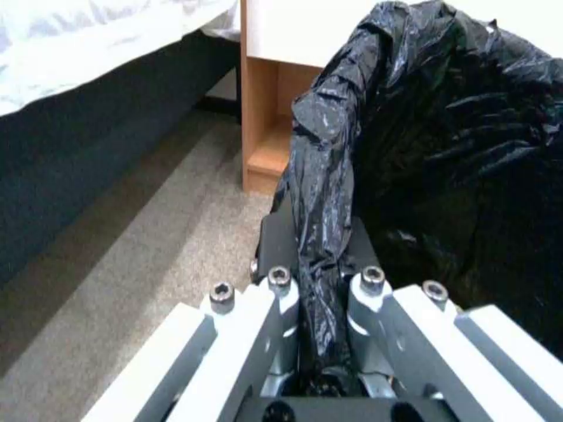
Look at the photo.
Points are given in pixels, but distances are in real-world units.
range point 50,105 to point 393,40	38 cm
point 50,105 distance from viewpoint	33 cm
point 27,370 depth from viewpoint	45 cm
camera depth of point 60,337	49 cm
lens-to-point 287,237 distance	11 cm
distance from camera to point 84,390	44 cm
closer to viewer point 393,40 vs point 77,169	point 393,40
